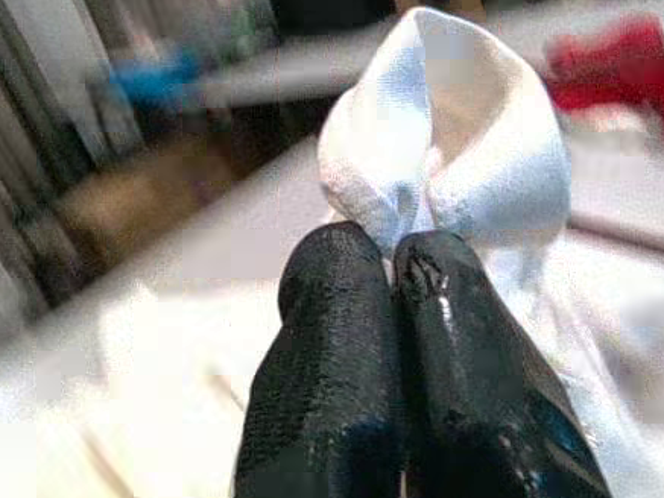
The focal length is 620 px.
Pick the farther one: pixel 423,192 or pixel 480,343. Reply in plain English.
Given pixel 423,192 and pixel 480,343, the farther one from the lens is pixel 423,192.
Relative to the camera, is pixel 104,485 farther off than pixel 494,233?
yes
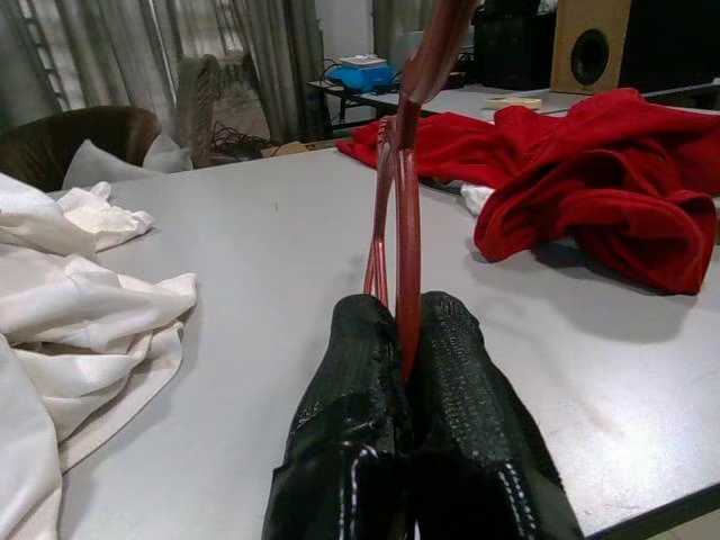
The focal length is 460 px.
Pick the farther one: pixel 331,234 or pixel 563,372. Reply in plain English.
Given pixel 331,234 and pixel 563,372, the farther one from the lens is pixel 331,234.
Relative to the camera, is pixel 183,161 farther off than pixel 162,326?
yes
